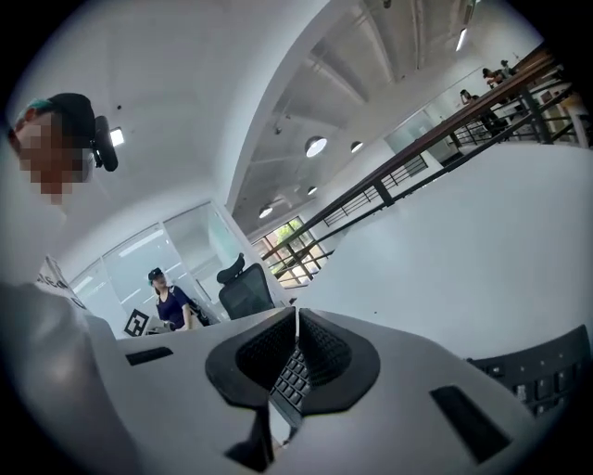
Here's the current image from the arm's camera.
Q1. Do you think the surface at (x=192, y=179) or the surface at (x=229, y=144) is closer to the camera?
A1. The surface at (x=229, y=144), I think.

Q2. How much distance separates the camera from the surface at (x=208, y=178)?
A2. Approximately 2.17 m.

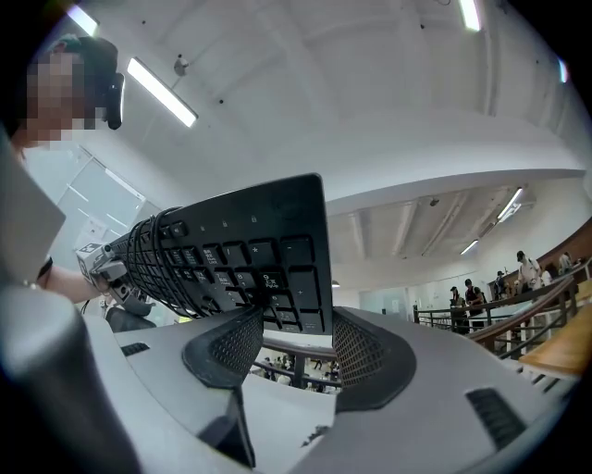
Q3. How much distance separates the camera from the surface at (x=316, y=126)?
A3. Approximately 1.68 m.

